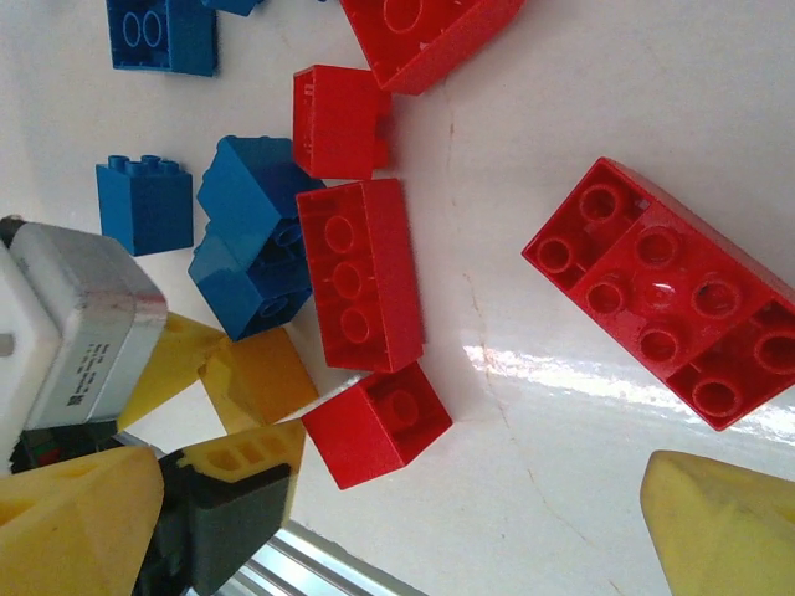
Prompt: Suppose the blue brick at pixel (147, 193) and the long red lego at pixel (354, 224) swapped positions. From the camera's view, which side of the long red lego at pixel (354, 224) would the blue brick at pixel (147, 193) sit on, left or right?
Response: Right.

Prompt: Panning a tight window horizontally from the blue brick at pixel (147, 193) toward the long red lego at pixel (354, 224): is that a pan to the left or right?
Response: Right.

